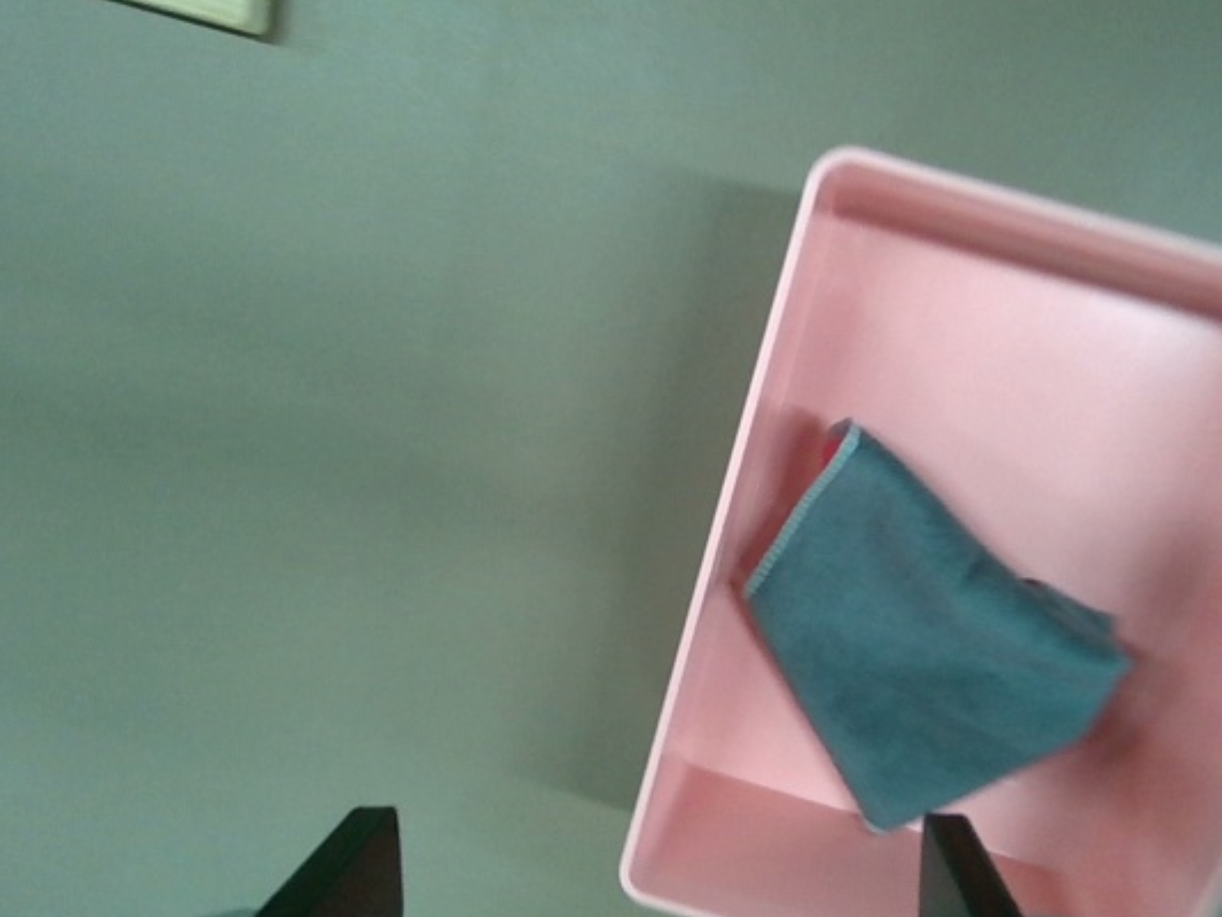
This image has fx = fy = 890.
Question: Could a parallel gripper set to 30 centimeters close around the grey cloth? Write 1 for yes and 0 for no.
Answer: 1

